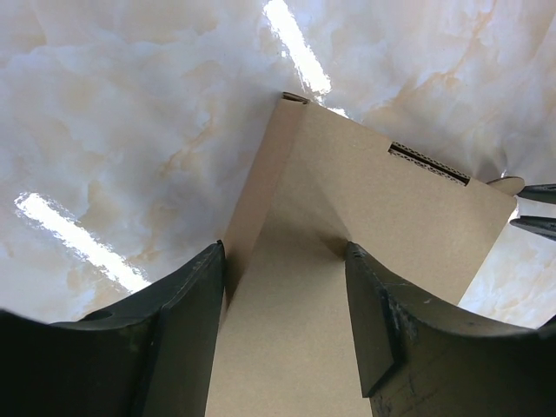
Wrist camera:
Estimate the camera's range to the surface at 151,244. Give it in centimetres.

15.0 cm

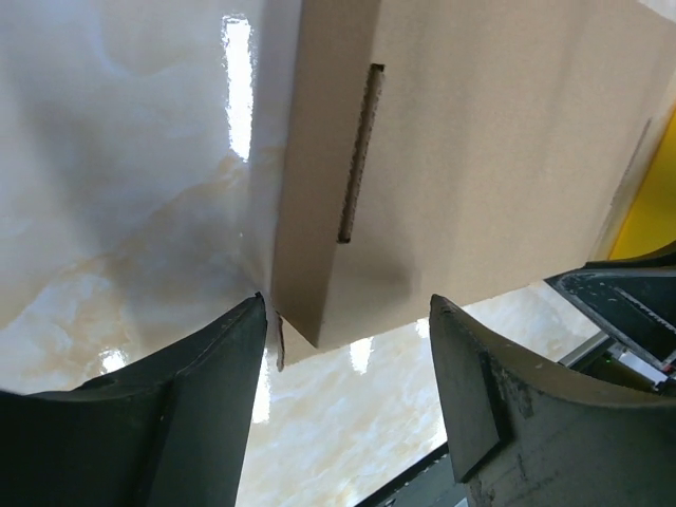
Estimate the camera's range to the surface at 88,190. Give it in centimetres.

10.6 cm

